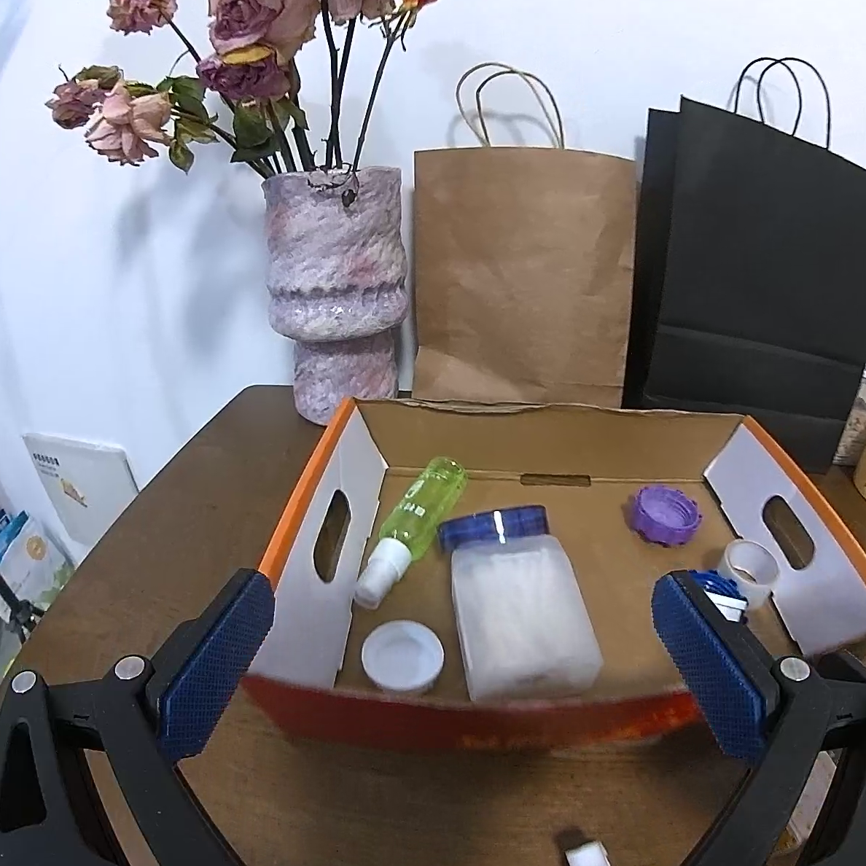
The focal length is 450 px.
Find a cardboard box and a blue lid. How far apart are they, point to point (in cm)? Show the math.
Cardboard box: pixel (571, 460), depth ≈ 34.6 cm
Blue lid: pixel (502, 525), depth ≈ 23.1 cm
Gap across the image ≈ 7.1 cm
Depth gap = 34.6 - 23.1 = 11.5 cm
Straight-line distance = √(gap across the image² + depth gap²) = √(7.1² + 11.5²) = 13.5 cm
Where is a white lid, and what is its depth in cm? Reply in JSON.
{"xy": [389, 558], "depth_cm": 24.8}
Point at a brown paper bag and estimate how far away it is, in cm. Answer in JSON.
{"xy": [523, 246], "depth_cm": 36.1}
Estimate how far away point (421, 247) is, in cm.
38.9
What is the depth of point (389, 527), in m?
0.268
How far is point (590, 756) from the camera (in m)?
0.168
